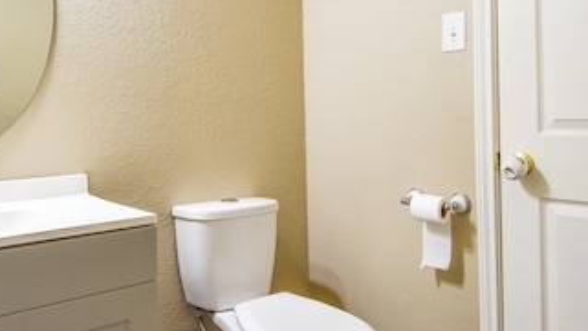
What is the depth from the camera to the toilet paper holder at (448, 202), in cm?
157.1
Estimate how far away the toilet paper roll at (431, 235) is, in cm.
159.8
